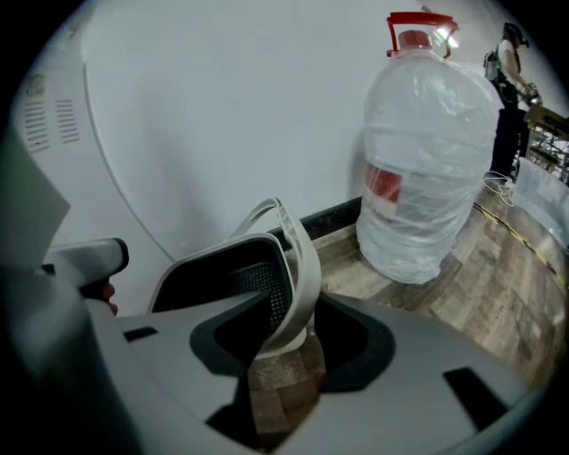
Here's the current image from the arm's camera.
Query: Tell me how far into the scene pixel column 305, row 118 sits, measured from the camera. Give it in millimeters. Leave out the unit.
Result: 262
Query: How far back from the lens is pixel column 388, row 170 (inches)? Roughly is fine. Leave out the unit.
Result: 7
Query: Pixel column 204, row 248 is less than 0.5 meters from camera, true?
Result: Yes
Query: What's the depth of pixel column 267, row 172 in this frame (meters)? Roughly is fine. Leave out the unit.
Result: 0.31
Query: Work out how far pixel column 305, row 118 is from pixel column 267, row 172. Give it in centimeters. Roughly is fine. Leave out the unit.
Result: 16
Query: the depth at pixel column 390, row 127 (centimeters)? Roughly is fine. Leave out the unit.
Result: 15
